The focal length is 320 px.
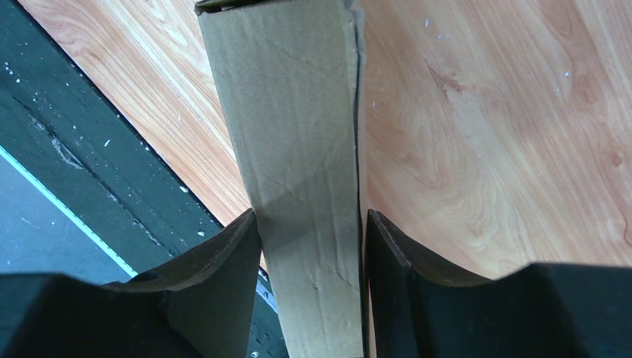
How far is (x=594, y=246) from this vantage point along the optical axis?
0.216 metres

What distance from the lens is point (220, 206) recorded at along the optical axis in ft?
0.870

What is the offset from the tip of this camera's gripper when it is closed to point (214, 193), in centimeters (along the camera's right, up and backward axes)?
(-7.4, 0.5, -11.1)

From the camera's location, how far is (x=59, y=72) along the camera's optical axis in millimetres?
238

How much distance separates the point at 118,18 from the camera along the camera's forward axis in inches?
8.35

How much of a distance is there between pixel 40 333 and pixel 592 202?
269 millimetres

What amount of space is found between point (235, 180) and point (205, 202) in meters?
0.037

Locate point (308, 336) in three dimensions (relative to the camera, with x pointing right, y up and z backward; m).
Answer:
(-0.002, -0.082, -0.163)

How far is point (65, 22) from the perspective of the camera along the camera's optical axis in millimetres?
220

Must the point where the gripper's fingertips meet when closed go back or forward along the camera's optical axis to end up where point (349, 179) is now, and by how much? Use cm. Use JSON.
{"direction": "back", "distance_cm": 2.7}

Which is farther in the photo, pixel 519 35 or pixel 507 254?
pixel 507 254

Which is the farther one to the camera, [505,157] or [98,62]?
[98,62]

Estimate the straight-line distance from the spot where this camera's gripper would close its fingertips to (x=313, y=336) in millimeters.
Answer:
65

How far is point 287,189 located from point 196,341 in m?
0.069

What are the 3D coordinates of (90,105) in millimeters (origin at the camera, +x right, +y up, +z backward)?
(-172, 55, -244)

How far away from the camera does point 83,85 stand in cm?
23.9

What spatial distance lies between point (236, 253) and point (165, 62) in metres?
0.180

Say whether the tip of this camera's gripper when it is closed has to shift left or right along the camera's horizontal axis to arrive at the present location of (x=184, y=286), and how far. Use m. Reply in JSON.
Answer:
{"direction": "left", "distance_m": 0.018}

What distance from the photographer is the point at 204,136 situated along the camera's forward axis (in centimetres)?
23.9

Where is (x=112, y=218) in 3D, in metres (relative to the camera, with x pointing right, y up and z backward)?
(-0.183, -0.038, -0.290)

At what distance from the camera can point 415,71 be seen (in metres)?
0.190

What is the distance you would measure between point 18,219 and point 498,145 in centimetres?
43.3

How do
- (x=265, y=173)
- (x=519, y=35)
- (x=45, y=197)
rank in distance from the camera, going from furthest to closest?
(x=45, y=197), (x=519, y=35), (x=265, y=173)

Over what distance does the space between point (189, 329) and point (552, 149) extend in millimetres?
221

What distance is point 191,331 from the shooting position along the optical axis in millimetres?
62

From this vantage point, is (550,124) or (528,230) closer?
(550,124)

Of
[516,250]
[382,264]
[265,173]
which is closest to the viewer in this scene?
[382,264]
